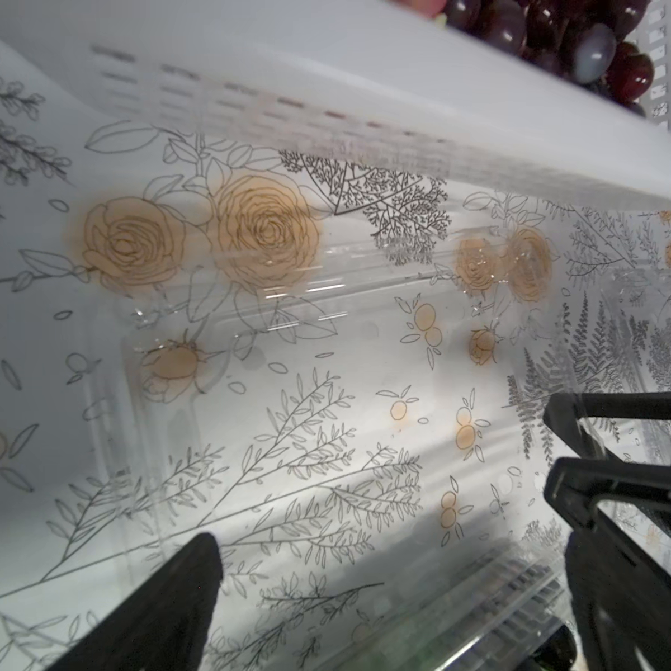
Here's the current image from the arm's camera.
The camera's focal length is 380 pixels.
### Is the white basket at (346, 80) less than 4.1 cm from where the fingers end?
No

